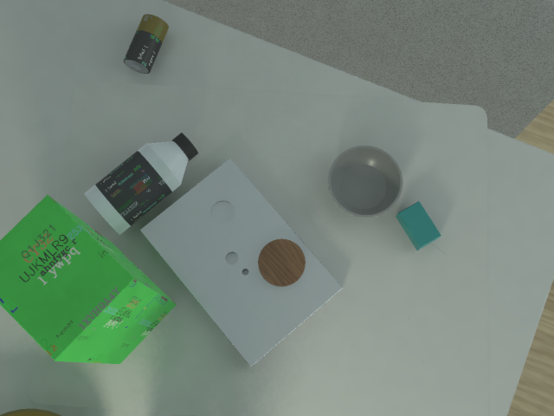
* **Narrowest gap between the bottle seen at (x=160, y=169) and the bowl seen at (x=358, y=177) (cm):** 14.6
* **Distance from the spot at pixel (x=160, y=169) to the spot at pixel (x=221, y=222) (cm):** 8.9
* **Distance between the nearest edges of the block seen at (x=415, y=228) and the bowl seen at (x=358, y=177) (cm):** 1.0
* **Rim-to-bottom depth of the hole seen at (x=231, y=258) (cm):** 0.7
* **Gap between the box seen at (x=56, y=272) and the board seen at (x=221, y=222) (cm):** 2.0
